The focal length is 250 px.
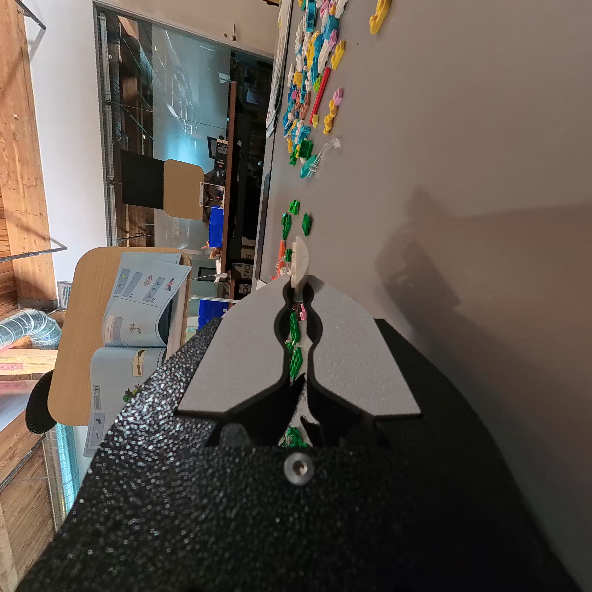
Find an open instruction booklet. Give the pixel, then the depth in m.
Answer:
(141, 307), 0.453 m

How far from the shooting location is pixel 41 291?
3.345 m

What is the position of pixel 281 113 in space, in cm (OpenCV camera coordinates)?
(-2.8, -34.0, 46.2)

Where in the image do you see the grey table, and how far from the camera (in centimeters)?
(464, 160), 8.5 centimeters

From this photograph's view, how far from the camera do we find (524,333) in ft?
0.211

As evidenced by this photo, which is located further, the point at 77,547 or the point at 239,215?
the point at 239,215

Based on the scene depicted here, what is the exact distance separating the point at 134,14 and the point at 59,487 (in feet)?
19.542

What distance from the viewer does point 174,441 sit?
2.25 inches

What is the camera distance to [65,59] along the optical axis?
2851 mm

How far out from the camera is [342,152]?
0.601 ft

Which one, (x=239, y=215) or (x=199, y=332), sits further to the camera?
(x=239, y=215)

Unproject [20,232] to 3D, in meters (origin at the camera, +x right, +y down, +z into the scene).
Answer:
(-3.446, -0.799, 3.103)

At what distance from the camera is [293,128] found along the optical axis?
0.327 meters

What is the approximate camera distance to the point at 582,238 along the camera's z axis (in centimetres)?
5.5

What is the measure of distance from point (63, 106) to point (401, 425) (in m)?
4.627

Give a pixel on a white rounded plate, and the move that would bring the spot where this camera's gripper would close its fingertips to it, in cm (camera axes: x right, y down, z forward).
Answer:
(301, 261), offset (0.2, -0.7, -3.0)

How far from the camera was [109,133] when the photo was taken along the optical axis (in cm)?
322.2

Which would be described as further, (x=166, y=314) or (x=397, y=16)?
(x=166, y=314)

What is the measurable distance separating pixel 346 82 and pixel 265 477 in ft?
0.789

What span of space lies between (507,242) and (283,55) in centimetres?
55.9
